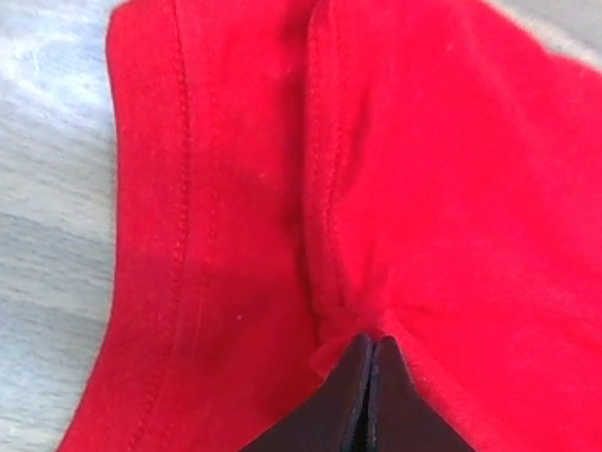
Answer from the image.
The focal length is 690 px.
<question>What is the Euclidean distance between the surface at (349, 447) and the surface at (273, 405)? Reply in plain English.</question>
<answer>roughly 108 mm</answer>
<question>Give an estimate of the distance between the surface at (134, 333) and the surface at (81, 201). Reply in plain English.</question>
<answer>Somewhere around 36 mm.</answer>
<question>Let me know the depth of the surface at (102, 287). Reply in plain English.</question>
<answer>Its depth is about 186 mm.</answer>
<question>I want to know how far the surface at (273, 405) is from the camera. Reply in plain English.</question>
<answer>Maybe 191 mm.</answer>
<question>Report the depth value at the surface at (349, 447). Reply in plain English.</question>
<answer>86 mm from the camera.</answer>
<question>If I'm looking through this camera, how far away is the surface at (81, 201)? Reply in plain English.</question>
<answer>183 mm or so.</answer>
